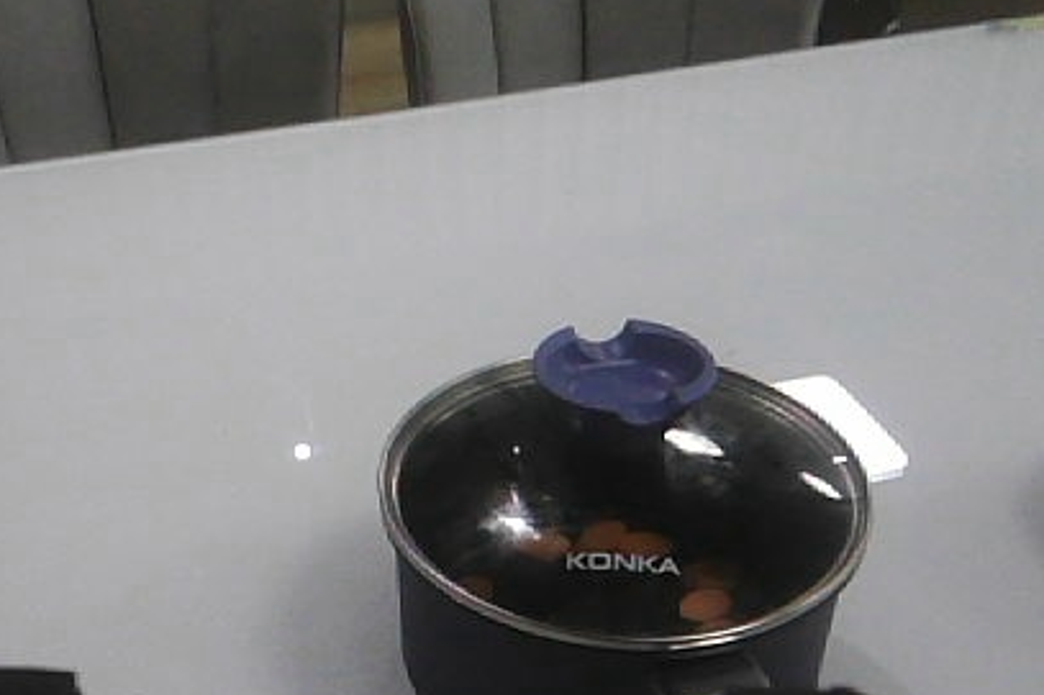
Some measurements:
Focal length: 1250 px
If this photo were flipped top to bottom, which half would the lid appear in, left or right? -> right
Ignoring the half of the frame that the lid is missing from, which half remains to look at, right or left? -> right
